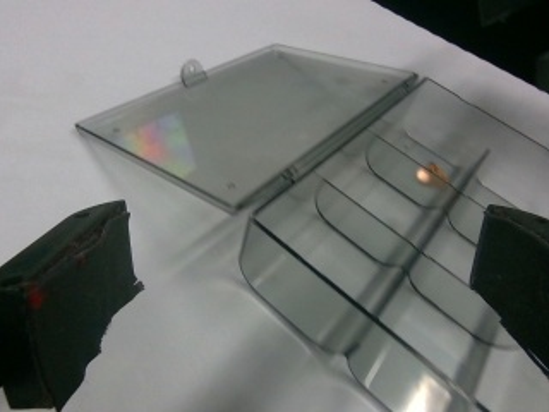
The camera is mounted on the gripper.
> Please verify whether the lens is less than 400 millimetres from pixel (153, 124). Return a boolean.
true
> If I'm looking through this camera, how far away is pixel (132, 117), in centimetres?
22.8 centimetres
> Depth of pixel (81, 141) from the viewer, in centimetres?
20.6 centimetres
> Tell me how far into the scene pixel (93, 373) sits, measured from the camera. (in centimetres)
13.7 centimetres
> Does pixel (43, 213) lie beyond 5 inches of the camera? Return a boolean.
true
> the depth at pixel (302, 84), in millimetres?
294 millimetres
